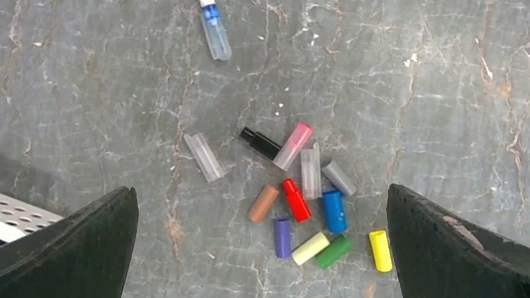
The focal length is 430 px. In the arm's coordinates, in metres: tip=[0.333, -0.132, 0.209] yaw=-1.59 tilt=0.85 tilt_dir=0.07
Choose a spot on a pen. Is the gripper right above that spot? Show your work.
Pen: pixel (210, 18)
Going straight down, the gripper lands at: (288, 156)
Gap right in the image ~ -0.058 m
Gap up in the image ~ 0.108 m
Image right, in the arm's axes = (cos(yaw), sin(yaw)) = (cos(-1.59), sin(-1.59)) = (-0.019, -1.000)
Image up, in the arm's axes = (-sin(yaw), cos(yaw)) = (1.000, -0.019)
Move = gap right * image right + gap up * image up = -0.058 * (-0.019, -1.000) + 0.108 * (1.000, -0.019) = (0.109, 0.056) m
Target = tip + move = (0.333, -0.132) + (0.109, 0.056) = (0.442, -0.076) m
Distance to move = sqrt(0.109**2 + 0.056**2) = 0.123 m
Lined up (within 0.02 m)? 0.123 >= 0.02, so no
